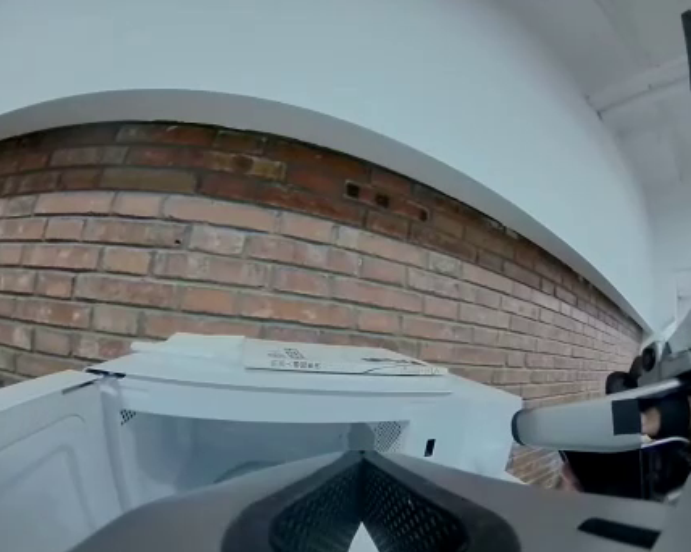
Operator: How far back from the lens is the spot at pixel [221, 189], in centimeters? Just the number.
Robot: 48.8
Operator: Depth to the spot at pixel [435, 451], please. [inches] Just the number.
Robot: 8.5
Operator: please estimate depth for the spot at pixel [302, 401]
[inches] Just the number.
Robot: 7.4
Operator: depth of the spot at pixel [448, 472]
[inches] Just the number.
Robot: 2.7
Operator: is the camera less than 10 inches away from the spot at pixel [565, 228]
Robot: no
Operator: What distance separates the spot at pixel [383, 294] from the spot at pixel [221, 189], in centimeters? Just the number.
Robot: 41.7
